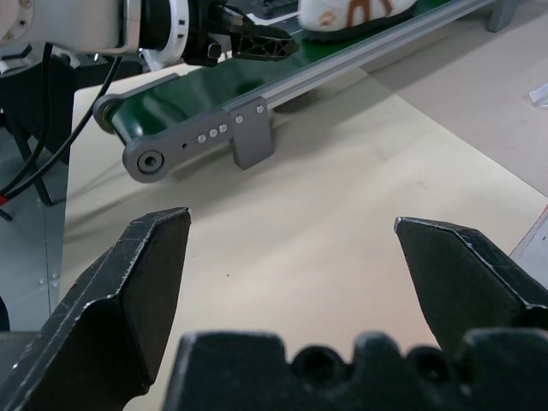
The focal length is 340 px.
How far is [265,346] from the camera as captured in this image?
0.050m

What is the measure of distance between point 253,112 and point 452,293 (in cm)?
26.2

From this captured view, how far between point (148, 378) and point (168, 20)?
260 mm

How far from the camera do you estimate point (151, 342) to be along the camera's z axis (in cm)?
6.8

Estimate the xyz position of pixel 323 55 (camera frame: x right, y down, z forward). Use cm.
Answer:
(5.4, -15.6, 35.2)

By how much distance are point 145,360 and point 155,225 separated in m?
0.028

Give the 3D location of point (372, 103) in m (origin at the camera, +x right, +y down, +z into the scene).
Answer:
(0.119, -0.120, 0.400)

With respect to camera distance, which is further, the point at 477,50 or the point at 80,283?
the point at 477,50

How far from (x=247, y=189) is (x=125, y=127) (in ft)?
0.395

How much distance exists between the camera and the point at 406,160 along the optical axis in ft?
1.056

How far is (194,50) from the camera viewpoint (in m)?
0.278

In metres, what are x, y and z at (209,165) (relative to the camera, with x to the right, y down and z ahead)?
(-0.063, -0.040, 0.350)

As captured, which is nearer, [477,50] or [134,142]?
[134,142]

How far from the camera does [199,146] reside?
0.957 feet

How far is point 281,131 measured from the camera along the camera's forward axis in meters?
0.378

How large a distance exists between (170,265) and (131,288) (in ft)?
0.072

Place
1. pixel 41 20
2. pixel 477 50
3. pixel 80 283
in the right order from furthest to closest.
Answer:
pixel 477 50, pixel 41 20, pixel 80 283

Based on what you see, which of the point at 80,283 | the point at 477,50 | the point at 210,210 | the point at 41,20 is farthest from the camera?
the point at 477,50

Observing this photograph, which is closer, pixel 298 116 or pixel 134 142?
pixel 134 142

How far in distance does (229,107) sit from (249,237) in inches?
4.54

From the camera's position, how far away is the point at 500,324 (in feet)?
0.206

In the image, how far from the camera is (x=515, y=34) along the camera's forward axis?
475mm

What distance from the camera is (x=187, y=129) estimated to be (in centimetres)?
27.8
